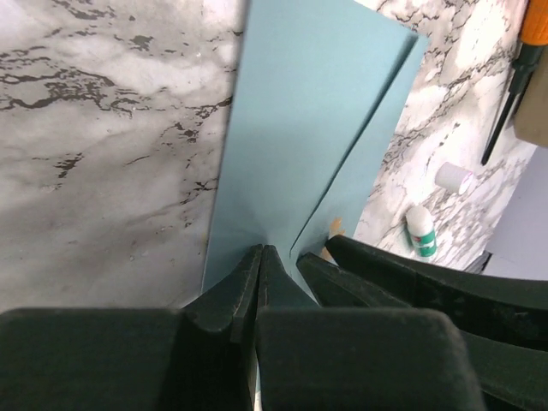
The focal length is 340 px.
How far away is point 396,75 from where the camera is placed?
0.164 metres

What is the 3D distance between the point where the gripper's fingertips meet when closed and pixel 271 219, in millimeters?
15

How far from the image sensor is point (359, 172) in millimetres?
182

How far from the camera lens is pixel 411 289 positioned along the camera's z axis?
158 millimetres

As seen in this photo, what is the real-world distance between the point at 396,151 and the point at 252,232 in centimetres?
11.1

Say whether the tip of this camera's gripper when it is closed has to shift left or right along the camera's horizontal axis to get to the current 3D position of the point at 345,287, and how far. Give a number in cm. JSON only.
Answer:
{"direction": "right", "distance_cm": 3.8}

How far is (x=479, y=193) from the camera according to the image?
397 millimetres

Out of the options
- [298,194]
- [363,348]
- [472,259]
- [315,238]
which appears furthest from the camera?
[472,259]

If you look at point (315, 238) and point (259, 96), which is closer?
point (259, 96)

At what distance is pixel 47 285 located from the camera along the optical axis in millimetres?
95

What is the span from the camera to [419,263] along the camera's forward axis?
0.526ft

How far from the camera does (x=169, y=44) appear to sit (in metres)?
0.089

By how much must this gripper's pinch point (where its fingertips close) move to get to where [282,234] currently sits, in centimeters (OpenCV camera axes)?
(0.9, -0.7, 1.1)

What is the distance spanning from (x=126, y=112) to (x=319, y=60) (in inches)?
2.92

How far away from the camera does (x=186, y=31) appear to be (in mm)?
90

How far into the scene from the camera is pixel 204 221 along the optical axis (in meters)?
0.125

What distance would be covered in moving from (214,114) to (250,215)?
1.84 inches

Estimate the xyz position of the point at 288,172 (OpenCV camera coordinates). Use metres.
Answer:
(0.005, -0.016, 0.143)

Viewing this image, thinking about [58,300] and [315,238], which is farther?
[315,238]

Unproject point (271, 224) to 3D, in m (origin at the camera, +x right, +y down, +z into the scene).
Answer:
(-0.003, 0.007, 0.151)

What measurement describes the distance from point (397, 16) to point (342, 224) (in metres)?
0.107

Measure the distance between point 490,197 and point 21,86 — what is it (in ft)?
1.670

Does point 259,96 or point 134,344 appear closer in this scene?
point 134,344

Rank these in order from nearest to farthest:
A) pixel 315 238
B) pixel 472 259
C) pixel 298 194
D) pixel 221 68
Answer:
pixel 221 68 → pixel 298 194 → pixel 315 238 → pixel 472 259

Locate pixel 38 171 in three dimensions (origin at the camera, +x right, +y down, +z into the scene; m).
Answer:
(-0.058, -0.009, 0.081)

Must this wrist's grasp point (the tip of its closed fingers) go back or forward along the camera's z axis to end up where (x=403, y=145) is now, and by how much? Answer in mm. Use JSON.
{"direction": "forward", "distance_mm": 58}

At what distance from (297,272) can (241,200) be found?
0.071 meters
